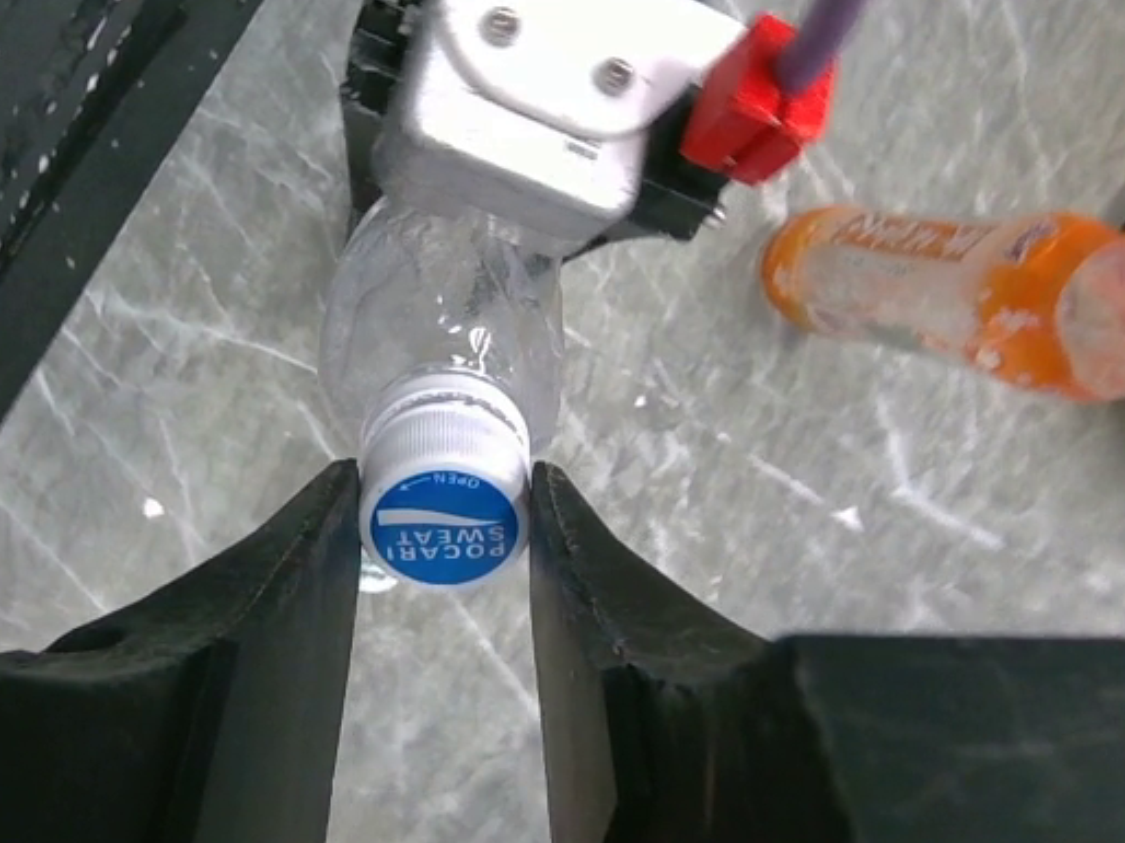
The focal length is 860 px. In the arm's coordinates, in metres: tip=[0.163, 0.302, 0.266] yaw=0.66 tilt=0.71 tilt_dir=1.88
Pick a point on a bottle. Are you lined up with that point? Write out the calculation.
Bottle: at (445, 329)
Where the gripper would land if lowered straight down: (443, 484)
Error right in the picture ≈ 0.006 m
Error up in the picture ≈ 0.024 m
Picture right, in the arm's axes = (cos(yaw), sin(yaw)) = (cos(0.66), sin(0.66)) = (0.790, 0.613)
Picture up, in the arm's axes = (-sin(yaw), cos(yaw)) = (-0.613, 0.790)
Move = error right × picture right + error up × picture up = 0.006 × (0.790, 0.613) + 0.024 × (-0.613, 0.790) = (-0.010, 0.023) m
Goal = tip + move = (0.163, 0.302) + (-0.010, 0.023) = (0.153, 0.325) m
Distance to move = √((-0.010)² + 0.023²) = 0.025 m
Lined up (within 0.02 m)? 0.025 ≥ 0.02, so no
